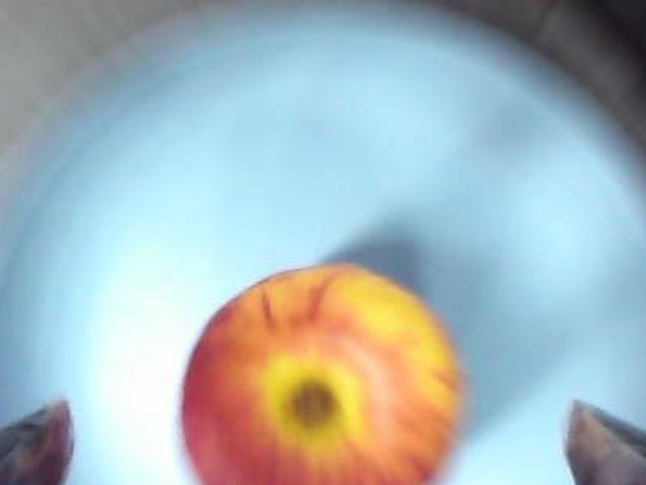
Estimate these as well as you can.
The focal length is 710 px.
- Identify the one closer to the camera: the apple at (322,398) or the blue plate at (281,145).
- The apple
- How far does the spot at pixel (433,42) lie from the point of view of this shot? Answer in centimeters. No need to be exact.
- About 20 centimeters
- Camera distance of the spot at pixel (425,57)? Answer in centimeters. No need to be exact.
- About 20 centimeters
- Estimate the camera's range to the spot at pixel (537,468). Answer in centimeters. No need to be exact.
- About 21 centimeters
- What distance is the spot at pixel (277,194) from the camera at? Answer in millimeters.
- About 214 millimeters
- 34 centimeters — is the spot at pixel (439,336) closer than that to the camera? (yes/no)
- Yes
